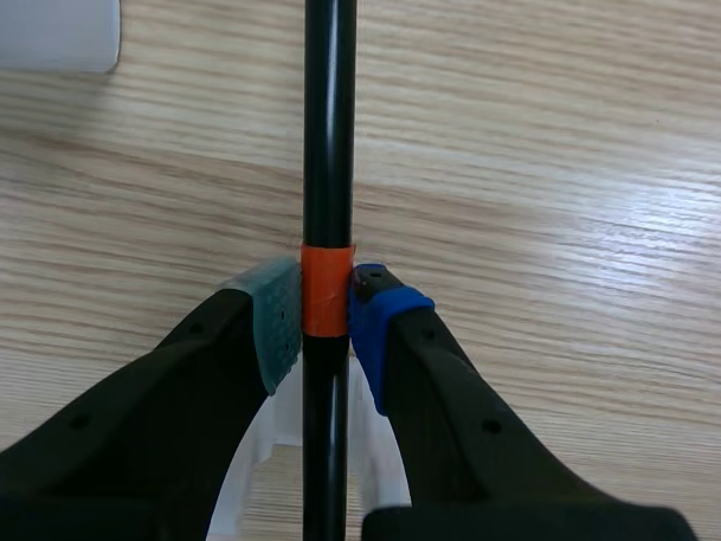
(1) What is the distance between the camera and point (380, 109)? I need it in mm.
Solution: It's 144 millimetres away.
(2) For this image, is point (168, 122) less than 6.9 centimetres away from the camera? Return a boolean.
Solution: False
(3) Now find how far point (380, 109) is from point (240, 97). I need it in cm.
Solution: 4.3 centimetres or so.
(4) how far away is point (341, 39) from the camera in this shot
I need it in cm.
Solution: That's 10.4 centimetres.
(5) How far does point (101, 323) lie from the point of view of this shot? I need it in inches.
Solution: Somewhere near 6.7 inches.
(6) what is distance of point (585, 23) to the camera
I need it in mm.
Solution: It's 137 millimetres away.
